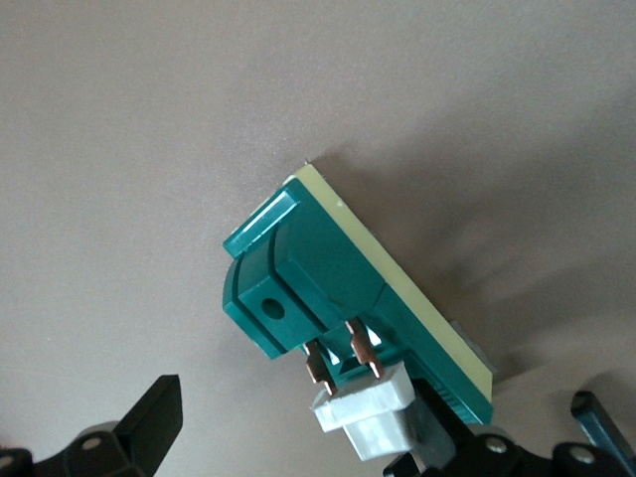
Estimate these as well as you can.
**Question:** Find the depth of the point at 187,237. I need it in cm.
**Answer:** 18.9 centimetres

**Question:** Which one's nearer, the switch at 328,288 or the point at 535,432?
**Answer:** the switch at 328,288

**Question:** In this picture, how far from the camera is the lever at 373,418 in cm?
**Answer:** 13.2 centimetres

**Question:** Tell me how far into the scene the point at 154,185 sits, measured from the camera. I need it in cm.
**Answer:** 18.2 centimetres

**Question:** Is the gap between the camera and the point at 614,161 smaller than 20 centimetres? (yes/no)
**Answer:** yes

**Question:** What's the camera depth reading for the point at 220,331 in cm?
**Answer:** 21.1 centimetres

